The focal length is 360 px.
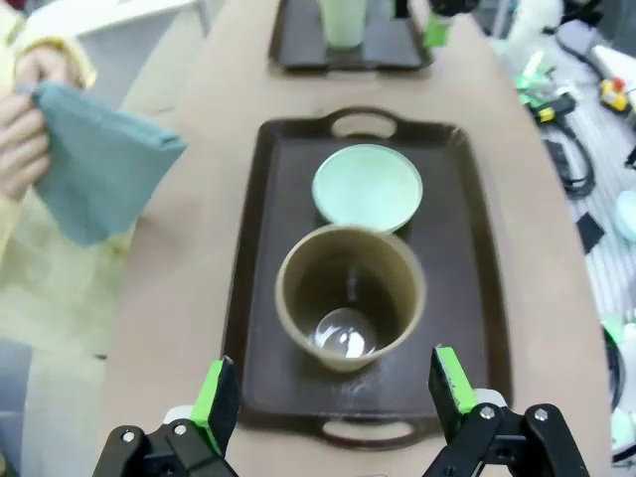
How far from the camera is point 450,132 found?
463mm

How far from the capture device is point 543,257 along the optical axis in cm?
38.9

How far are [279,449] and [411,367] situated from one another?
0.502 feet

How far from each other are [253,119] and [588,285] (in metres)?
0.52

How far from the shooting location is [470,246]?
0.40 metres

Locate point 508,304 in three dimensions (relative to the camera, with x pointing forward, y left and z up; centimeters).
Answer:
(36.6, -21.6, -6.8)

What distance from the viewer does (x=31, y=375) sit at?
3.857 ft

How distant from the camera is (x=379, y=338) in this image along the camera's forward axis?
348 mm

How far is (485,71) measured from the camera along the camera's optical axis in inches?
22.33

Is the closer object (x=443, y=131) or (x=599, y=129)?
(x=443, y=131)

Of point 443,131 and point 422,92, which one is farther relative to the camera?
point 422,92

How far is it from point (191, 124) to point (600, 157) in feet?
2.88

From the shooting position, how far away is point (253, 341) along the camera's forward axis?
1.169 feet

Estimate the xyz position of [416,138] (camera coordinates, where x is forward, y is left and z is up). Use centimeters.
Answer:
(47.5, -13.9, 14.7)

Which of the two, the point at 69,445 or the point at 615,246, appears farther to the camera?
the point at 69,445

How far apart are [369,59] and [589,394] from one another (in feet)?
2.00

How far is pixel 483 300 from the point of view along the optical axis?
36.4 centimetres

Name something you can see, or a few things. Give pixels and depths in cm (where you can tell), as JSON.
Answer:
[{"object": "mat", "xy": [95, 169]}, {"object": "tan cup", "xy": [351, 295], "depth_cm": 34.0}, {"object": "bowl", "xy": [368, 188], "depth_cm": 39.2}]
